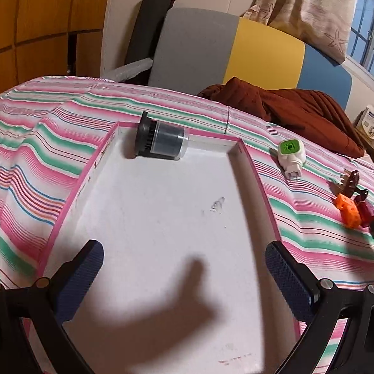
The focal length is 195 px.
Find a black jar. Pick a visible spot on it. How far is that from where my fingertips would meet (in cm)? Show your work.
Where the fingertips would meet: pixel (183, 234), depth ≈ 13.1 cm
Black jar: pixel (160, 143), depth ≈ 23.0 cm
Forward = object depth − fingertip depth = 23.0 − 13.1 = 9.9 cm
Right of the fingertips ≈ -2.7 cm
Down from the fingertips ≈ -8.3 cm
Distance = √(forward² + right² + down²) = √(9.9² + (-2.7)² + (-8.3)²) = 13.2 cm
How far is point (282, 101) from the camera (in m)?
0.477
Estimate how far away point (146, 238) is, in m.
0.165
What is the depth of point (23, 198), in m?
0.161
